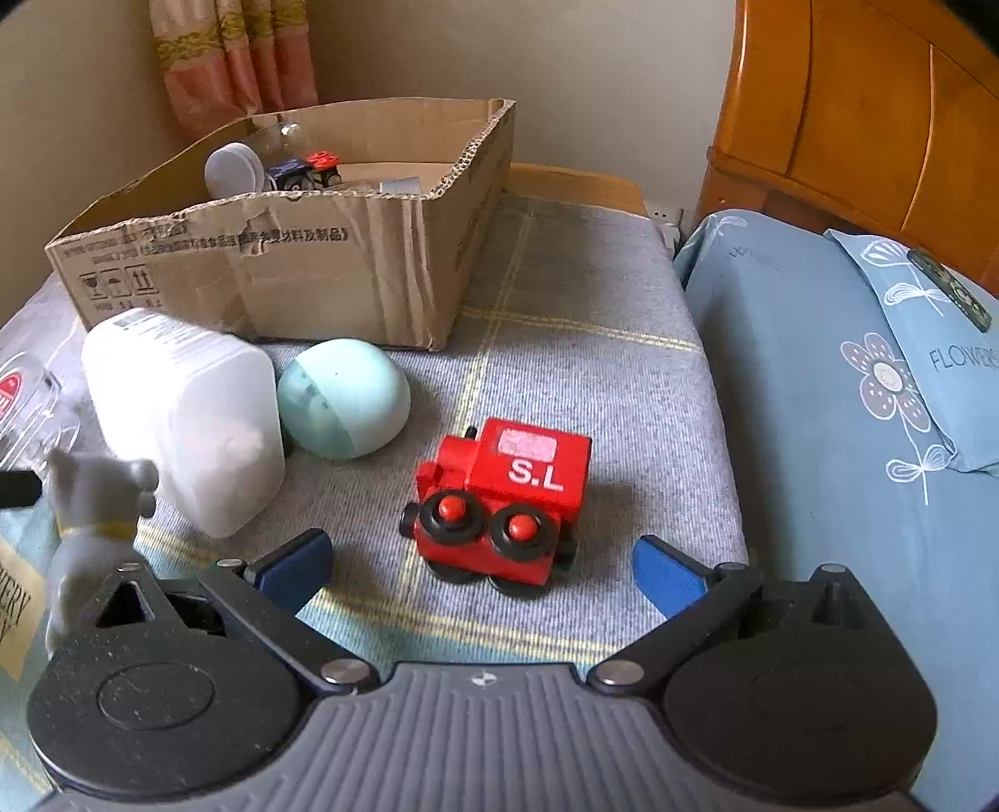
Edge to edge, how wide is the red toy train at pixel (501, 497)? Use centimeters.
Approximately 4.8 cm
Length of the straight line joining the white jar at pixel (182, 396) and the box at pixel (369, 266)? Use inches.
Approximately 3.6 in
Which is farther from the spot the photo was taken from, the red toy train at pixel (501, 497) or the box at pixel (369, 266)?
The box
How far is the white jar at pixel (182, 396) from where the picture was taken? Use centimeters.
Approximately 11.1 cm
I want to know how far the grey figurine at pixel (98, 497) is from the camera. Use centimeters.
Approximately 10.7 cm
